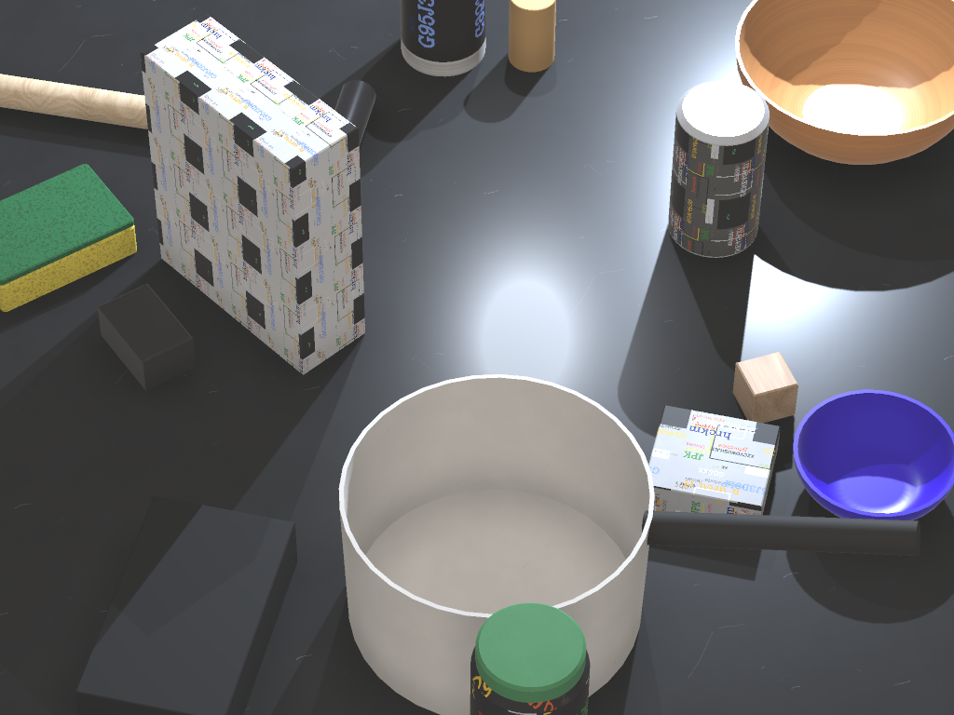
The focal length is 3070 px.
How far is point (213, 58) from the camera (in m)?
2.09
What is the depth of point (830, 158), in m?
2.27
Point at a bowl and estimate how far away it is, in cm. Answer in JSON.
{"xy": [875, 455], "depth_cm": 211.2}
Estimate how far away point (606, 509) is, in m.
2.05
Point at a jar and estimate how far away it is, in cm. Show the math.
Pixel: (529, 664)
Edges: (470, 658), (589, 658)
Size in the image = 589 − 470 = 119 px
Physical size ≈ 7.0 cm
Distance from the camera = focal length × physical size / size in the image = 3070 × 7.0 / 119 = 180.6 cm
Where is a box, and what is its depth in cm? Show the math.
Pixel: (256, 192)
Edges: (244, 43), (276, 352)
Size in the image = √((276 − 244)² + (352 − 43)²) = 311 px
Physical size ≈ 22.6 cm
Distance from the camera = focal length × physical size / size in the image = 3070 × 22.6 / 311 = 223.1 cm
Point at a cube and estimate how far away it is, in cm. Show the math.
Pixel: (765, 388)
Edges: (757, 358), (773, 420)
Size in the image = √((773 − 757)² + (420 − 358)²) = 64 px
Physical size ≈ 4.5 cm
Distance from the camera = focal length × physical size / size in the image = 3070 × 4.5 / 64 = 215.9 cm
